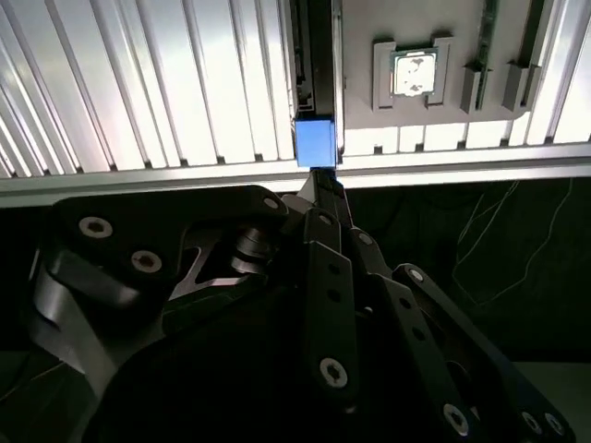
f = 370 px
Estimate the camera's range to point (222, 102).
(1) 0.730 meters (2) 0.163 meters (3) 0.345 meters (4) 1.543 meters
3
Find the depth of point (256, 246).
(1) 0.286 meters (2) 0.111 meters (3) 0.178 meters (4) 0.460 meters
2
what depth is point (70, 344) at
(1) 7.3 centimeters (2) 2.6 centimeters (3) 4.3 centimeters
1
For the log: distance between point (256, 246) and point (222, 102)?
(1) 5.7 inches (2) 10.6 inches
2
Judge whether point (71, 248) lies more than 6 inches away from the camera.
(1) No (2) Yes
1
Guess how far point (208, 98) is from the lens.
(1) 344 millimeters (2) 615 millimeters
1
